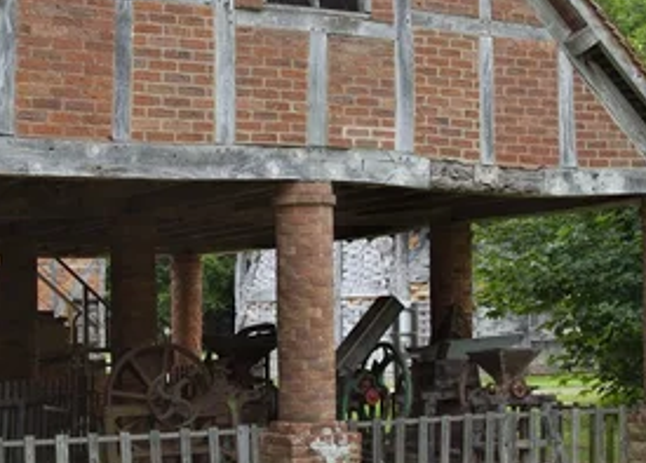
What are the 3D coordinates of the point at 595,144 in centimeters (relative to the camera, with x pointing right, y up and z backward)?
(290, 94, -1560)

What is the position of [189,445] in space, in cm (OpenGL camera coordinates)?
(-124, -197, -1333)

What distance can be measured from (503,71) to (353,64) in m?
1.83

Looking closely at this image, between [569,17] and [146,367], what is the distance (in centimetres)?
585

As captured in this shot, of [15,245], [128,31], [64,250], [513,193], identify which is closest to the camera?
[128,31]

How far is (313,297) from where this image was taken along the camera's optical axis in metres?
13.6

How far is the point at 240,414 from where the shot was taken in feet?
51.9

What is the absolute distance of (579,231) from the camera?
22251 mm

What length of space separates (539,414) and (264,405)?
2977mm

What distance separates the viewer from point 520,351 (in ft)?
57.8

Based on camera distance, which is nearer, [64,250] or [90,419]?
[90,419]

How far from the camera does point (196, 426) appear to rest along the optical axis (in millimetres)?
15572

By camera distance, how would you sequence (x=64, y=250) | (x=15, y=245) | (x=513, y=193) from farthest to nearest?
(x=64, y=250)
(x=15, y=245)
(x=513, y=193)

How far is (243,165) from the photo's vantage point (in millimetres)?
13307

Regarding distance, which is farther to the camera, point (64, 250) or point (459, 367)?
point (64, 250)

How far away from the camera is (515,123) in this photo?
1498 cm

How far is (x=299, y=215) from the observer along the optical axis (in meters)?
13.7

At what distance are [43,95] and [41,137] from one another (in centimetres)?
37

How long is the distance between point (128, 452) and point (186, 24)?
3.91 metres

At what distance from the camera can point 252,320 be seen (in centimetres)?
4546

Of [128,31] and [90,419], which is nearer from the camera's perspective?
[128,31]

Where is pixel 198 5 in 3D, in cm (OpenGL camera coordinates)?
(-114, 208, -1309)

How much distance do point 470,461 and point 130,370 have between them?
373cm
